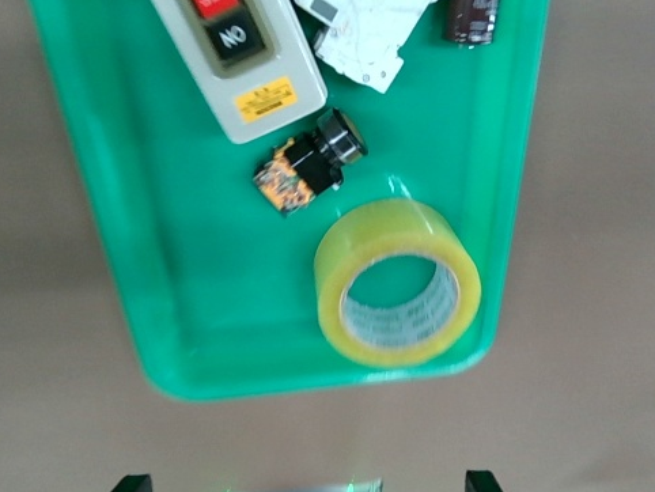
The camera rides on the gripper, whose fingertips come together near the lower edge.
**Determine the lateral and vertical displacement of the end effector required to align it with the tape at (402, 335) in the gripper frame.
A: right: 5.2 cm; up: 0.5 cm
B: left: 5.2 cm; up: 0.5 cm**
A

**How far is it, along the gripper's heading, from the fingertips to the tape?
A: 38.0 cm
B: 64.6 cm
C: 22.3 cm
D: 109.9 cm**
C

